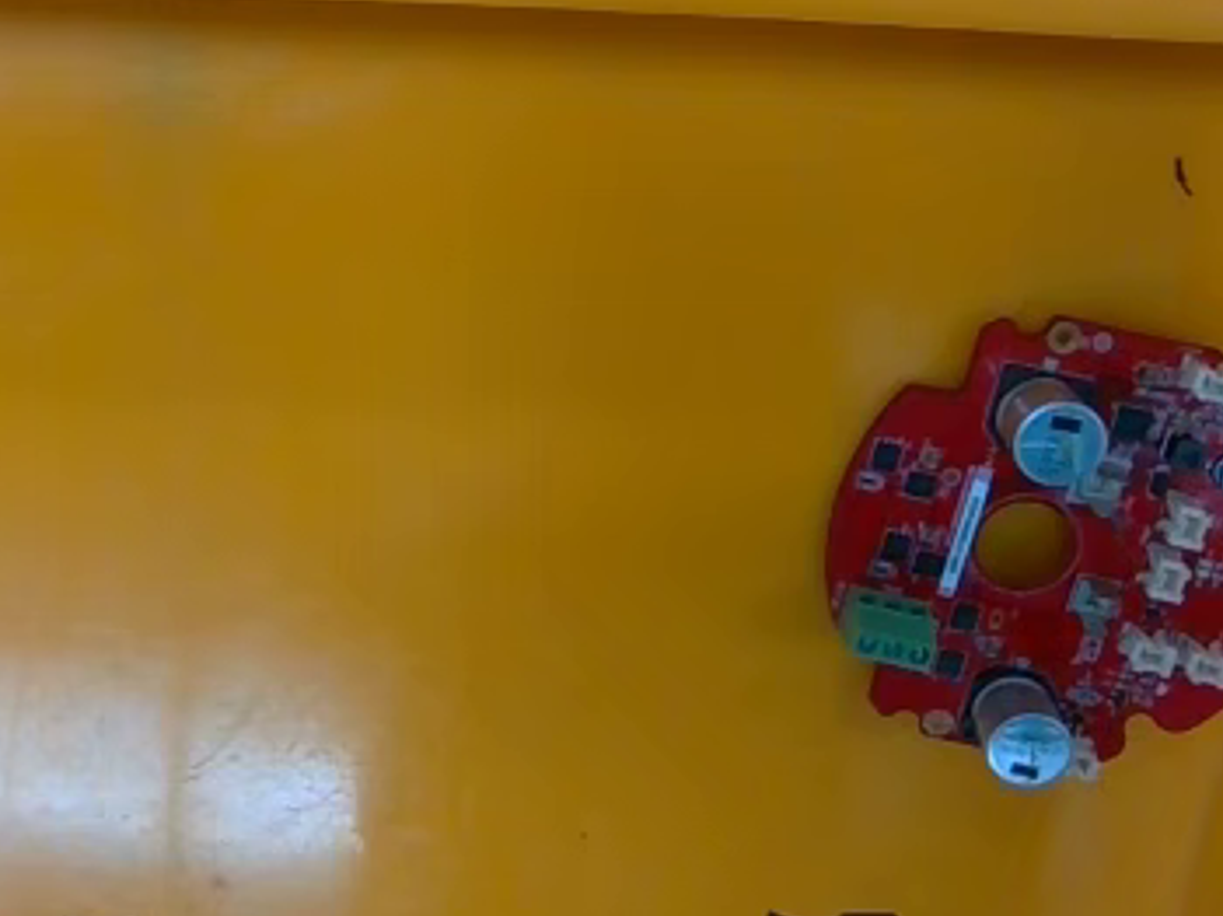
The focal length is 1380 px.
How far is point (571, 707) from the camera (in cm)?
28.7
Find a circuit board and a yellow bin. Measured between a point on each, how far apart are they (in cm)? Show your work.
Circuit board: pixel (1179, 564), depth ≈ 25.8 cm
Yellow bin: pixel (305, 96), depth ≈ 24.5 cm
Offset in the image plane ≈ 18.5 cm
Depth offset = 25.8 − 24.5 = 1.3 cm
Distance = √(offset in the image plane² + depth offset²) = √(18.5² + 1.3²) = 18.5 cm
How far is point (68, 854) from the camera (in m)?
0.297
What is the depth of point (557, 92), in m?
0.246
